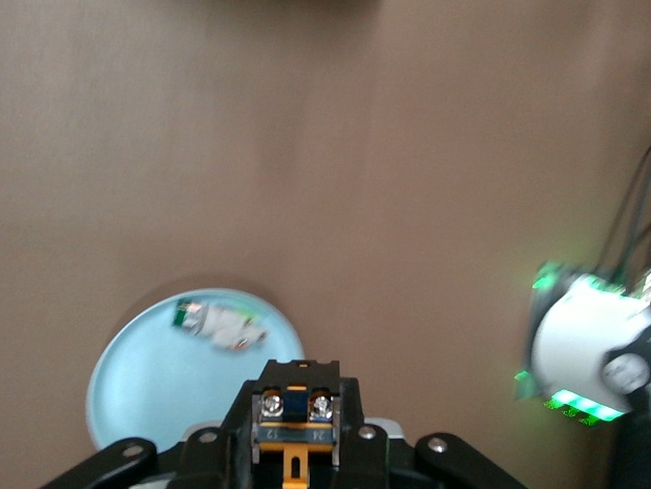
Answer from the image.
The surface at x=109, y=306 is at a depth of thirteen inches.
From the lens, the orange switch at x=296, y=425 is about five inches away.
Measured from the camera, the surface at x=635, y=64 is twenty-three inches away.
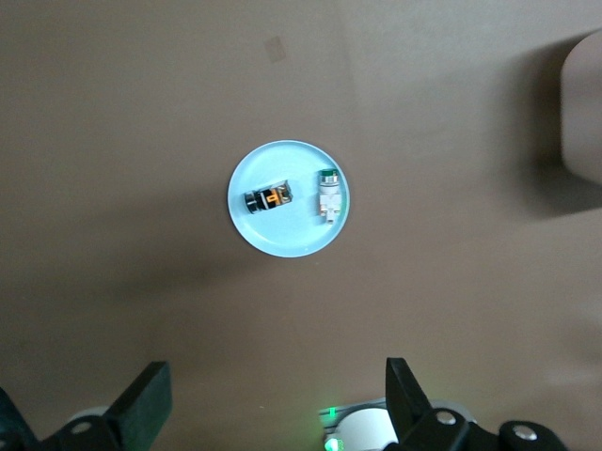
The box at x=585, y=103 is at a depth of eighteen inches.
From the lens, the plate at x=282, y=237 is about twenty-three inches away.
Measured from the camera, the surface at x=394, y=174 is twenty-two inches away.
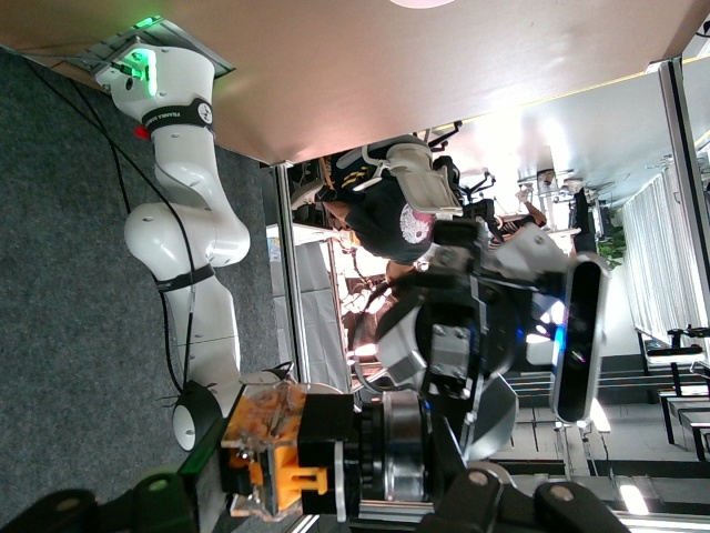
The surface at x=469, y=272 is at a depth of eleven inches.
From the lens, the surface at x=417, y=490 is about five inches away.
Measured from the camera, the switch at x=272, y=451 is five inches away.
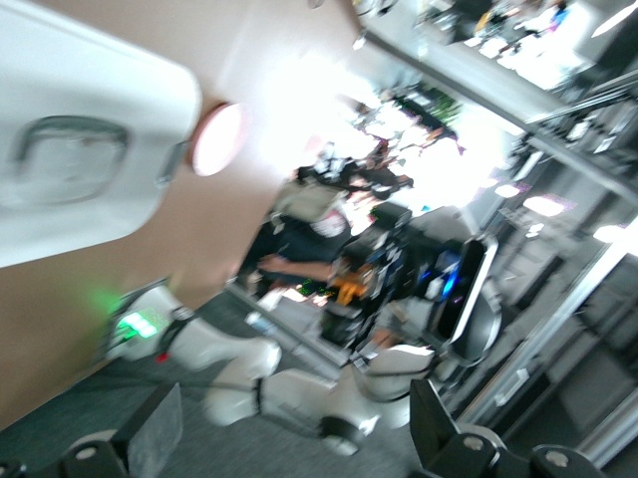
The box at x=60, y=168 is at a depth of fifteen inches.
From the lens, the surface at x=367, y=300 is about fourteen inches away.
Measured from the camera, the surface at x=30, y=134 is thirteen inches away.
